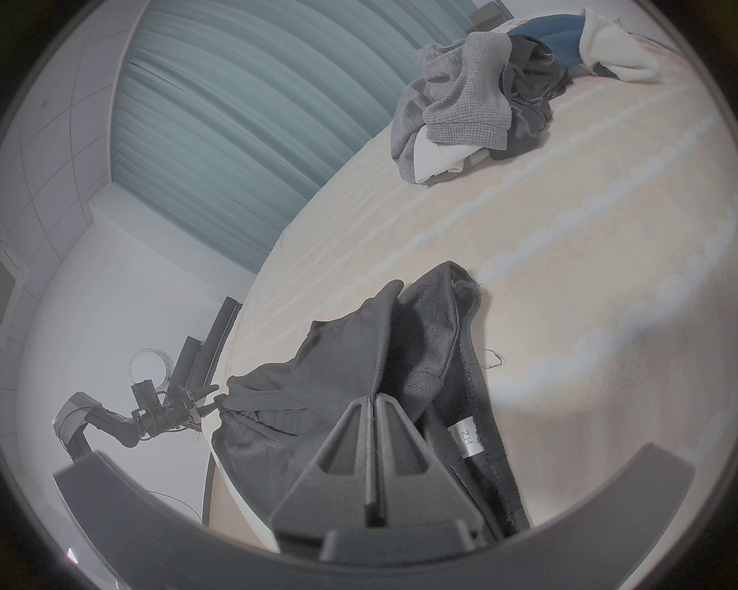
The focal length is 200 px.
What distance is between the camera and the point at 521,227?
0.397 ft

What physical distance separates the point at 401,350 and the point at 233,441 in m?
0.397

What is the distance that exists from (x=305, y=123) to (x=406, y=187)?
54.36 inches

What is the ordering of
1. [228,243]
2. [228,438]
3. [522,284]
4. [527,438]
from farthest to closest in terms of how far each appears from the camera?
[228,243] > [228,438] > [522,284] > [527,438]

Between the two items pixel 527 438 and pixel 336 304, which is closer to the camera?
pixel 527 438

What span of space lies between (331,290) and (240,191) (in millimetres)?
1905

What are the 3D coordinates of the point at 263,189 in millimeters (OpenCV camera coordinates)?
(-920, -922, 1510)

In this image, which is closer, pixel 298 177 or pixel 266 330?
pixel 266 330

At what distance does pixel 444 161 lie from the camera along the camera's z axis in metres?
0.184

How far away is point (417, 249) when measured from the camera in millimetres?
197

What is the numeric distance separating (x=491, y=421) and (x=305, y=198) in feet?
6.053

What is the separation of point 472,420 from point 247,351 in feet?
1.939

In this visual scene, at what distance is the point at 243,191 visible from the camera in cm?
152.0

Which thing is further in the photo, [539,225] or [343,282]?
[343,282]

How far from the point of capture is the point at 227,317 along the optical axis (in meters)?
2.057

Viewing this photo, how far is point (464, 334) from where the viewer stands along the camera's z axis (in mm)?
109

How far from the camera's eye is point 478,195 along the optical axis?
0.167 m

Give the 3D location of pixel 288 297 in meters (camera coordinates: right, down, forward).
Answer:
(-0.180, 0.007, 0.434)

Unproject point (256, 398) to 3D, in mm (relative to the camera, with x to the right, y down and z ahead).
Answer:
(-180, 169, 275)

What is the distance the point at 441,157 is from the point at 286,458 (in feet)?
1.214

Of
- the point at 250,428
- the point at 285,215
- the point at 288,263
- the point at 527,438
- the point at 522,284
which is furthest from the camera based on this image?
the point at 285,215

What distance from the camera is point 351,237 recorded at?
335 millimetres

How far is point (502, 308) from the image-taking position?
4.32 inches
